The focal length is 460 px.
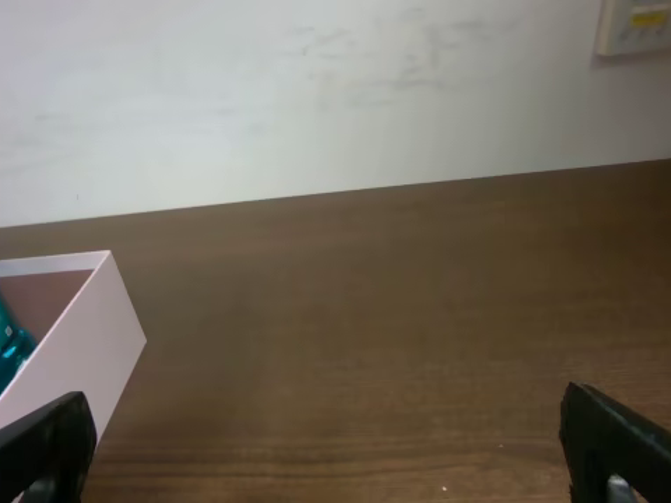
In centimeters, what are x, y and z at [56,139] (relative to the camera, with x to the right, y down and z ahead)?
(-36.8, -14.9, 57.5)

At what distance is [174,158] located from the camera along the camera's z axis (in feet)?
1.951

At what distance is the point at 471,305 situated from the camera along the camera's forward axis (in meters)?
0.393

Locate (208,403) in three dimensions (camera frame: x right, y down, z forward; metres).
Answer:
(-0.092, 0.110, 0.323)

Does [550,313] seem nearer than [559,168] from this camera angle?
Yes

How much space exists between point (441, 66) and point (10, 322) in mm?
514

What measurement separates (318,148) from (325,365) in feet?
1.093

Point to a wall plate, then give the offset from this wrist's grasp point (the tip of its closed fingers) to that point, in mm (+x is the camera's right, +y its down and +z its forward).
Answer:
(670, 21), offset (359, -278, 401)

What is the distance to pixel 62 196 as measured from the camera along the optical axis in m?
0.617

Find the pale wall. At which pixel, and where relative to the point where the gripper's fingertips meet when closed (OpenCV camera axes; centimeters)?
[287,84], offset (-5.4, -23.9, 45.6)

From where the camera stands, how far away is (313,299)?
0.419 metres

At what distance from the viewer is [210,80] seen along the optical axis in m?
0.545

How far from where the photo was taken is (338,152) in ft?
1.965

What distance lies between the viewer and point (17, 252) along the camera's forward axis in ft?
1.832

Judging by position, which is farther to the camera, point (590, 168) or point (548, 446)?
point (590, 168)

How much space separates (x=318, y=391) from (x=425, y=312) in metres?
0.121

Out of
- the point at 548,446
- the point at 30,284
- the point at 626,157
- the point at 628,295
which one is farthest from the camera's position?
the point at 626,157

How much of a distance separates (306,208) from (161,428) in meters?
0.345

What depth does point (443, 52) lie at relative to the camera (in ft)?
1.763
